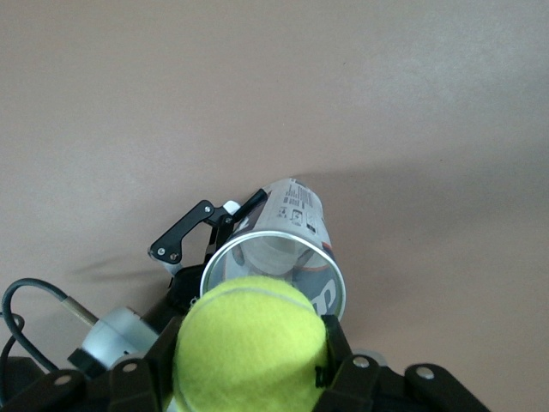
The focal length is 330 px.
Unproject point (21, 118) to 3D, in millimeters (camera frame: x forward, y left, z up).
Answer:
(384, 298, 104)

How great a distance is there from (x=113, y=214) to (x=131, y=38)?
0.199 meters

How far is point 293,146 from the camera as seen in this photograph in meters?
0.360

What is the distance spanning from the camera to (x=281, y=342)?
4.66 inches

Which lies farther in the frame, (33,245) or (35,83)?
(33,245)

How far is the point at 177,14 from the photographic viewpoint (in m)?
0.343

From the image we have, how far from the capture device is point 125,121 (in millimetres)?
371

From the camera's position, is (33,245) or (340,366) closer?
(340,366)

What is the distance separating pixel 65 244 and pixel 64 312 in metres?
0.099

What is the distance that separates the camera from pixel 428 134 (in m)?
0.343

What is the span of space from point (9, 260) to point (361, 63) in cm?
49.0

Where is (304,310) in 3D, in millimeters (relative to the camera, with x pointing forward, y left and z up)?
(134, -11, -41)

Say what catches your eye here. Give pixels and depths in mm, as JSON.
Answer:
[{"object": "ball", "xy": [250, 343], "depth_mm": 116}]

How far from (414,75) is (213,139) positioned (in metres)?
0.220

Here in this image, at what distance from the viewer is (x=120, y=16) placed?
0.350 meters

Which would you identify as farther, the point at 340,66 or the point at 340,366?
the point at 340,66

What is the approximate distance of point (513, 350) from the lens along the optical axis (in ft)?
1.250

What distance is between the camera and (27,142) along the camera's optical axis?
389 mm
